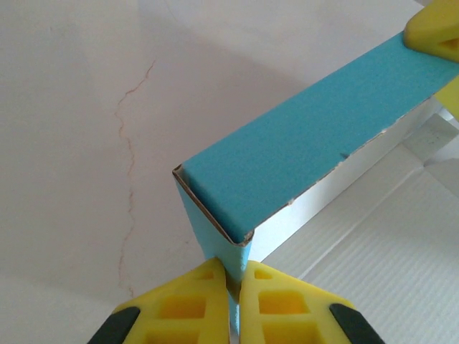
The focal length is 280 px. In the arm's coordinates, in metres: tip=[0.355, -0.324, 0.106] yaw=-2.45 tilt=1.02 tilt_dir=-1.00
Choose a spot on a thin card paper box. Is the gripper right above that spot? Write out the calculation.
Thin card paper box: pixel (251, 189)
Going straight down, the gripper lands at: (234, 276)
Offset right in the image ≈ -0.003 m
Offset up in the image ≈ 0.012 m
Image right, in the arm's axes = (cos(yaw), sin(yaw)) = (cos(-2.45), sin(-2.45)) = (-0.770, -0.638)
Image up, in the arm's axes = (-sin(yaw), cos(yaw)) = (0.638, -0.770)
Move = offset right × image right + offset up × image up = -0.003 × (-0.770, -0.638) + 0.012 × (0.638, -0.770) = (0.010, -0.007) m
Goal = tip + move = (0.355, -0.324) + (0.010, -0.007) = (0.365, -0.331) m
Distance to move = √(0.010² + (-0.007)²) = 0.012 m
Lined up (within 0.02 m)? 0.012 < 0.02, so yes
